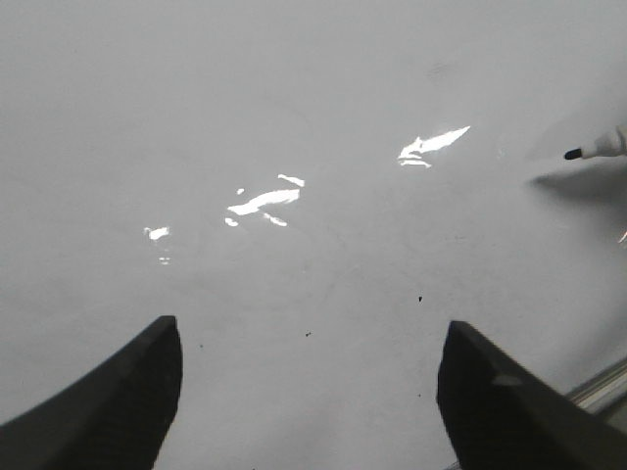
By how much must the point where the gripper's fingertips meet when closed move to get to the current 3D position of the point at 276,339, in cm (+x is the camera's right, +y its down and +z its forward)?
(-1.6, 2.1, 9.3)

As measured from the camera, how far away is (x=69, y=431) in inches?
2.64

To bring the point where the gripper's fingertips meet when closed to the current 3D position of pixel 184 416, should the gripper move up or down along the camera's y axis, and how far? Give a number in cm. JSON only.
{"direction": "down", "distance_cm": 4.8}

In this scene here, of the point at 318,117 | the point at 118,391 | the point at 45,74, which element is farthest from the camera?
the point at 318,117

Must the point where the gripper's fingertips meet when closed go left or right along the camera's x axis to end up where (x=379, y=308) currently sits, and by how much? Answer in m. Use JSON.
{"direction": "right", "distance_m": 0.031}

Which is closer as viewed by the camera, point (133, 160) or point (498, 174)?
point (133, 160)

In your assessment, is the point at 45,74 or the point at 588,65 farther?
the point at 588,65

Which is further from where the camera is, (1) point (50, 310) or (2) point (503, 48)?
(2) point (503, 48)

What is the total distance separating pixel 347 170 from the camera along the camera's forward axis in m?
0.217

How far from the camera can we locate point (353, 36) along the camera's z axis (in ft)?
0.696

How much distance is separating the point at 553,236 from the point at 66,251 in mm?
239

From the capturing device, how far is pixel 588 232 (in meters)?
0.277

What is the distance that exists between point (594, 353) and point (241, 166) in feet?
0.755

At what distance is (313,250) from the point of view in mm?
214

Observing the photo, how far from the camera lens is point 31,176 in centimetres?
17.2

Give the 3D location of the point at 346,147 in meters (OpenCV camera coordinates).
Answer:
(0.014, -0.031, 0.216)

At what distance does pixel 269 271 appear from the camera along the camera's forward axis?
20.7 centimetres

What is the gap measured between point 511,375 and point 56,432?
0.245ft

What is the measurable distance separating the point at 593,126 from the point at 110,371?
0.279m

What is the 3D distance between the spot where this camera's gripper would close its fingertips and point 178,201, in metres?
0.100

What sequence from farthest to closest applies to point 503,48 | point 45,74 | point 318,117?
1. point 503,48
2. point 318,117
3. point 45,74

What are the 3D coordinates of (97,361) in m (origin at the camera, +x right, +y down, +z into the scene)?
(-0.082, 0.055, 0.184)

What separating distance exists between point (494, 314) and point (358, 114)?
0.127m

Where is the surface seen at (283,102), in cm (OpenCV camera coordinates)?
(-1.3, -4.8, 20.4)

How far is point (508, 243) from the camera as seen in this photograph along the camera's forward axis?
0.837 feet

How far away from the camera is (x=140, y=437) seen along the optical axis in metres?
0.088

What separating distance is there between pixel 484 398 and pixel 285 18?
165 mm
